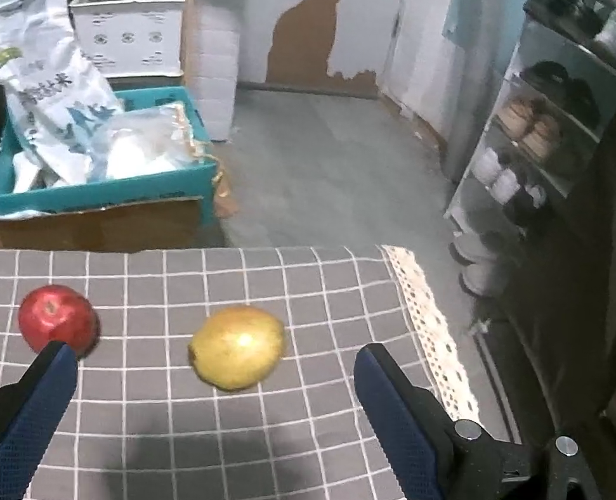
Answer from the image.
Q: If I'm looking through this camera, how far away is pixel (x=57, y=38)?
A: 18.7 inches
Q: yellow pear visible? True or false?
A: true
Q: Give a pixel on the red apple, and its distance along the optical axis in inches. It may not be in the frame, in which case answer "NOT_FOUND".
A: (x=57, y=318), 10.5 inches
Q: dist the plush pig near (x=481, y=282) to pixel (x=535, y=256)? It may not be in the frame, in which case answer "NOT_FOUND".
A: NOT_FOUND
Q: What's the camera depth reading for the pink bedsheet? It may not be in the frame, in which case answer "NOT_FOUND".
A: NOT_FOUND
